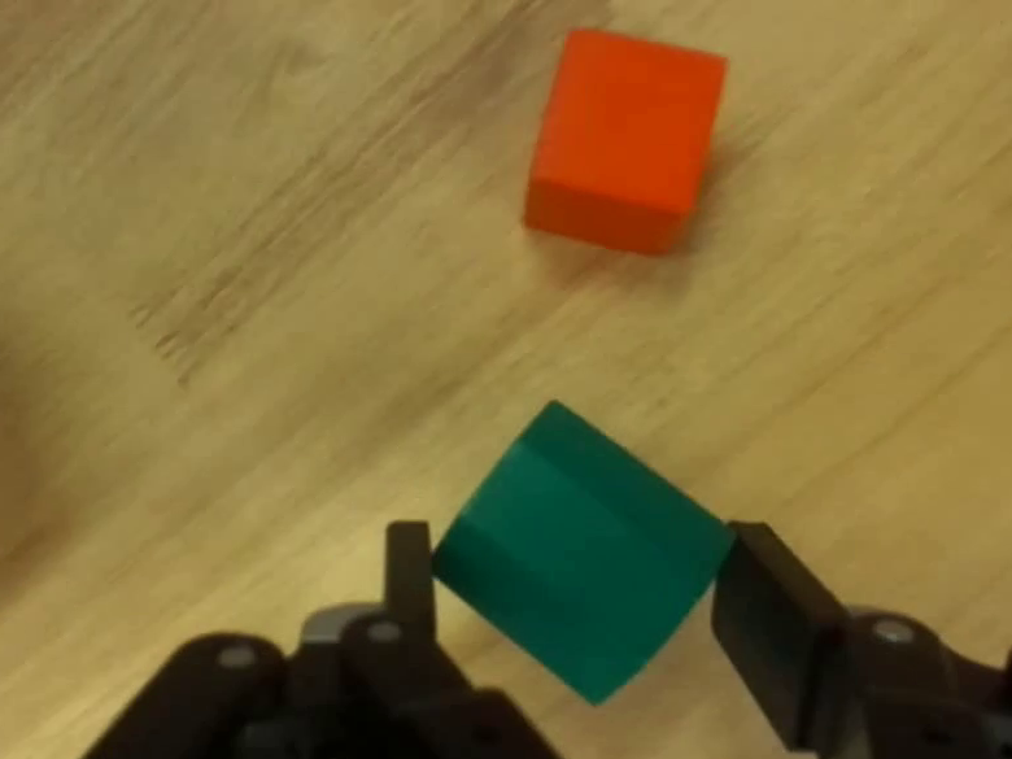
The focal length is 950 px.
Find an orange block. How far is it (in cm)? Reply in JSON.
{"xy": [626, 138], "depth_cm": 18.5}
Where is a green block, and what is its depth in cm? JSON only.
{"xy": [587, 565], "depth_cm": 15.9}
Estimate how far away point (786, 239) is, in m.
0.211
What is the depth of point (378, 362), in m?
0.215
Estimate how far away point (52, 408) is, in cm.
22.0
